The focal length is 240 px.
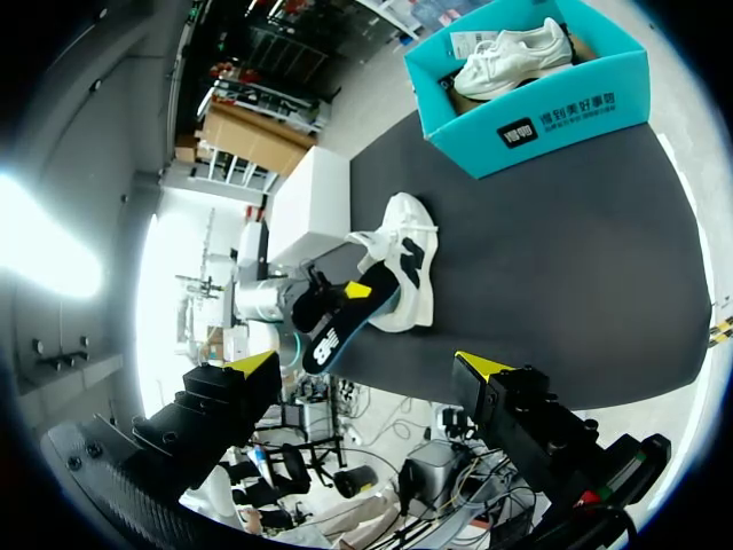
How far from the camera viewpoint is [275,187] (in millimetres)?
4639

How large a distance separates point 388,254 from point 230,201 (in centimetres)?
536.1

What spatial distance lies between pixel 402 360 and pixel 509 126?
18.92 inches

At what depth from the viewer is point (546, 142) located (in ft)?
0.868

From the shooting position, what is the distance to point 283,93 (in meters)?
2.656

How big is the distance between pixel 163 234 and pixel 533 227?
5.336 meters

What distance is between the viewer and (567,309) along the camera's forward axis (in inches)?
10.19

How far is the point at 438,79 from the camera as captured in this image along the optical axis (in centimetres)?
42.7

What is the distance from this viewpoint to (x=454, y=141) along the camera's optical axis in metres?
0.308

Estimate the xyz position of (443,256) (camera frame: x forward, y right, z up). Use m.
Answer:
(0.451, 0.145, 0.028)

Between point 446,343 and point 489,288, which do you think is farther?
point 446,343

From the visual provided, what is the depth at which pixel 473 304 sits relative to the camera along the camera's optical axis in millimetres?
389

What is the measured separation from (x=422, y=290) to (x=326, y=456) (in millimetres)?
2462

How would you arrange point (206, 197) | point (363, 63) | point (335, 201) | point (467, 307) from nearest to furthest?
point (467, 307), point (335, 201), point (363, 63), point (206, 197)

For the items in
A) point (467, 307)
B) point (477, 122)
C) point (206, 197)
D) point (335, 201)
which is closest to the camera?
point (477, 122)

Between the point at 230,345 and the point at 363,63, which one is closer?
the point at 363,63

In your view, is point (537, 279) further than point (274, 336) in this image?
No

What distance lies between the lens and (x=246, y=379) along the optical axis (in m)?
0.072

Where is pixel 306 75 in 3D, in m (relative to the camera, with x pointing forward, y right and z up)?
(3.483, -1.207, 3.810)

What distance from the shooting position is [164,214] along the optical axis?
3.492 metres

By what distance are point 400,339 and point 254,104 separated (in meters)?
3.546

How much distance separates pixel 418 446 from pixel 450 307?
134.5 cm

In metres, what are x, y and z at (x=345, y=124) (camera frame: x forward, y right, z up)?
(2.598, -0.282, 1.800)
